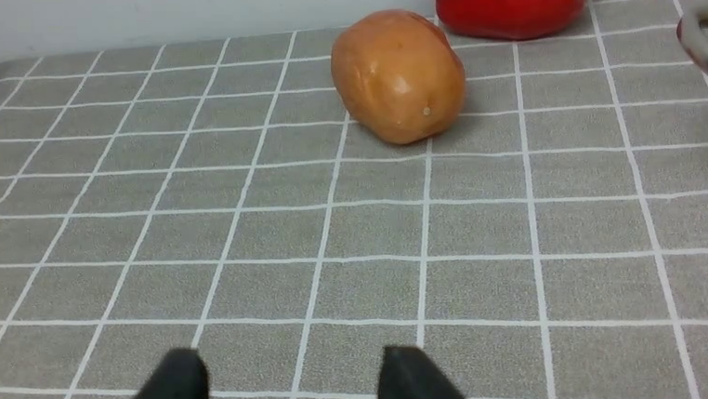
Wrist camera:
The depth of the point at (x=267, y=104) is 20 inches.
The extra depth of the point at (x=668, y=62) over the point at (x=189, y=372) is 15 inches.
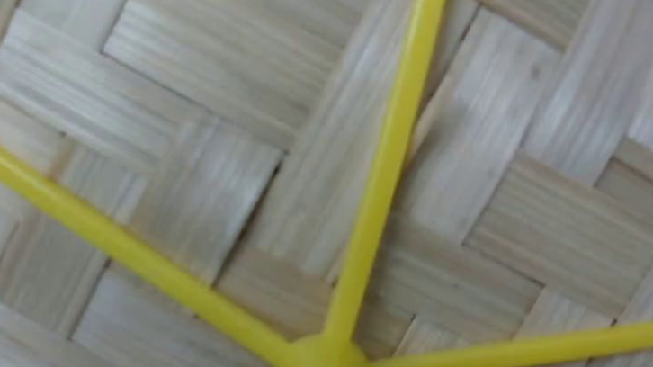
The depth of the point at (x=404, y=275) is 5 inches.
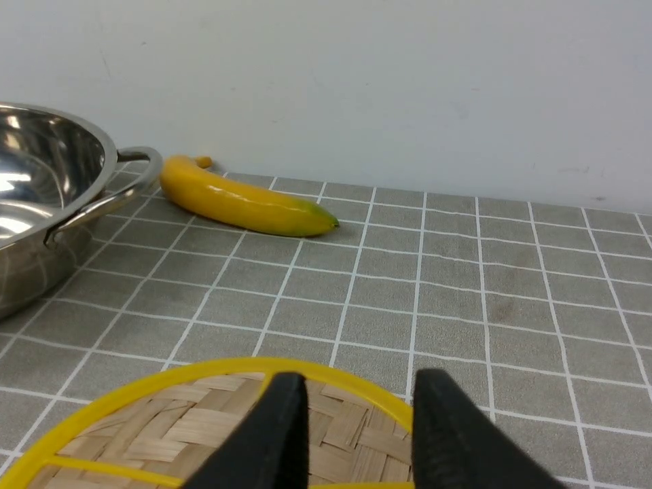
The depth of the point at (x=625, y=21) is 19 inches.
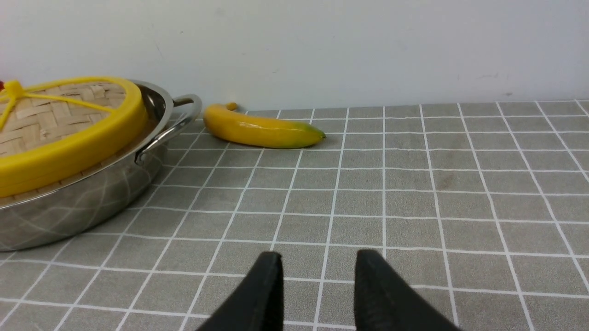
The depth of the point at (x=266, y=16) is 21 inches.
